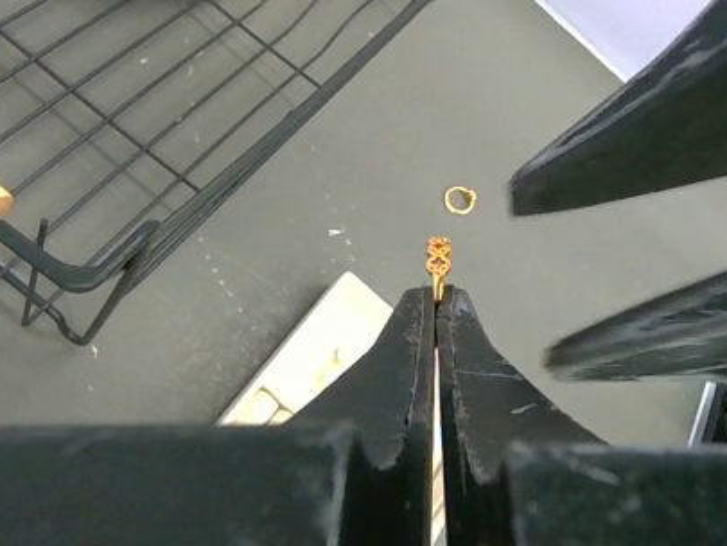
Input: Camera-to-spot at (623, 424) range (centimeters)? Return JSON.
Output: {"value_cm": 50.9}
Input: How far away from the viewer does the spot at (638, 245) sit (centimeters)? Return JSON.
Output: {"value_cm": 57.6}
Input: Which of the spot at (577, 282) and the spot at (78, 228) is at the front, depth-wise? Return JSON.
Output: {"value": "spot at (78, 228)"}
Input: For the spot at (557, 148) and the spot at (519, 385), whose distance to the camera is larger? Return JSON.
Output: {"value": "spot at (557, 148)"}
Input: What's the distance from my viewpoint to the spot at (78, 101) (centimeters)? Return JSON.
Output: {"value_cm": 42.6}
